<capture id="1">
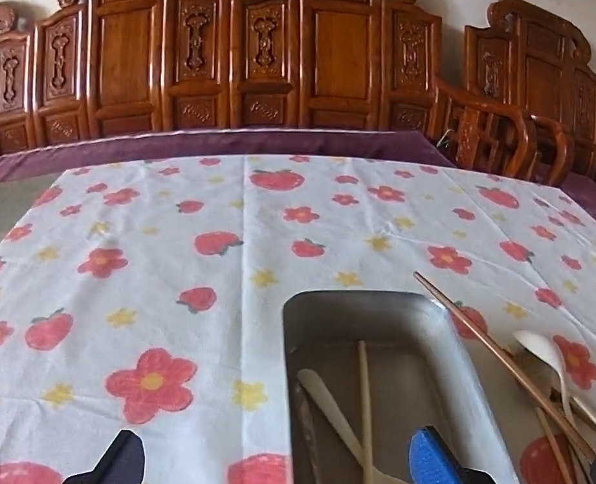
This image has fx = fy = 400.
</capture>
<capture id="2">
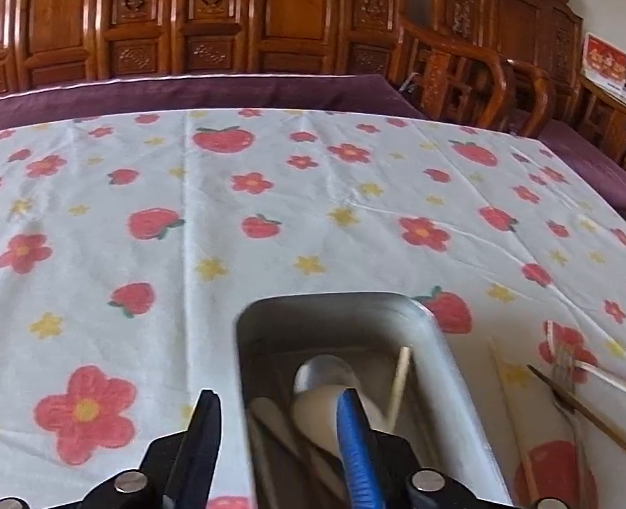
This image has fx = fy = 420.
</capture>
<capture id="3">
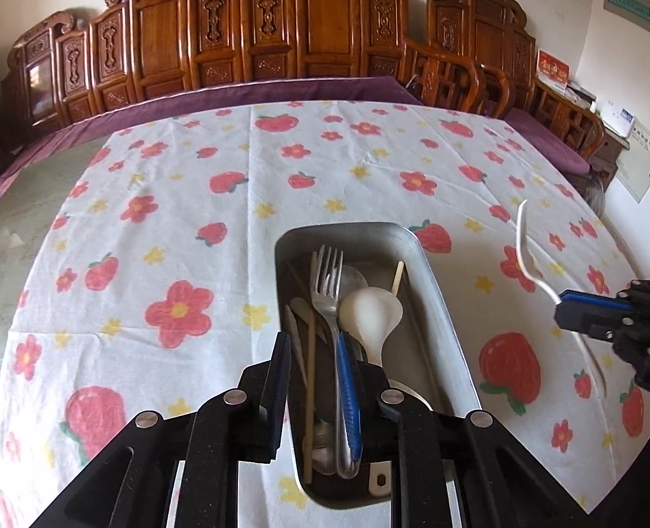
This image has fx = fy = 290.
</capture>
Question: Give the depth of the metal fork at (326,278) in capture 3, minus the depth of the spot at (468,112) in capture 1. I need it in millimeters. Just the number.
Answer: -811

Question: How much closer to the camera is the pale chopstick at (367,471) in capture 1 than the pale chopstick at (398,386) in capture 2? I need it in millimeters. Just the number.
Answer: 43

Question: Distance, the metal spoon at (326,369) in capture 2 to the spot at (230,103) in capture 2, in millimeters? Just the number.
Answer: 815

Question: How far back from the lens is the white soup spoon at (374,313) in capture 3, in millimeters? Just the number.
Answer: 219

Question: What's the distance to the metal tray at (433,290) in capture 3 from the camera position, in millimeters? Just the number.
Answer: 217

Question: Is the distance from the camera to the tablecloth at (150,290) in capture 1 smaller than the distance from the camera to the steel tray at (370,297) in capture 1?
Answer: no

